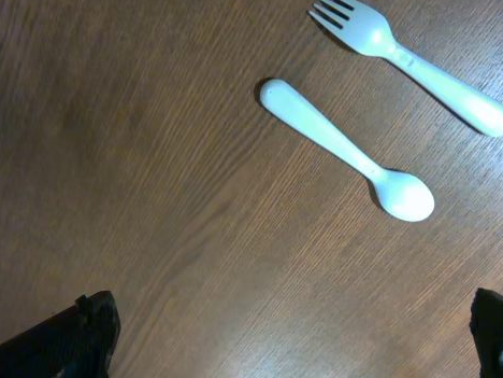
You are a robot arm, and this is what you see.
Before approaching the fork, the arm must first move 0.04 m to the right and 0.07 m up.
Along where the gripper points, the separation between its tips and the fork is 0.17 m.
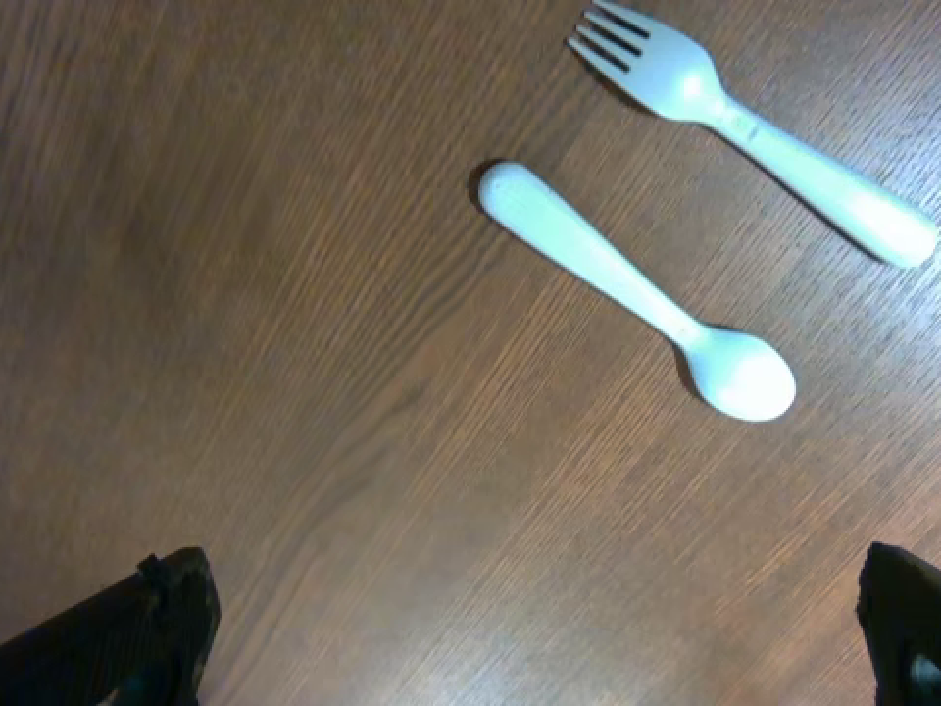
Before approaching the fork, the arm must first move 0.04 m to the right and 0.07 m up.
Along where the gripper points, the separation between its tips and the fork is 0.17 m.
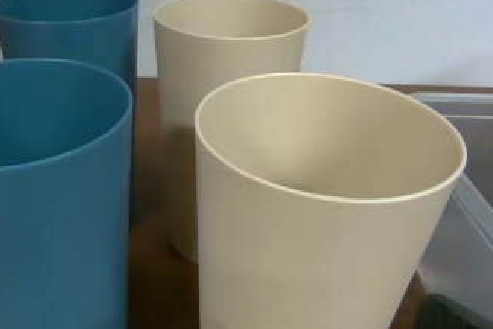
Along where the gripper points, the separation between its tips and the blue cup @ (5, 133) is 0.14 m.
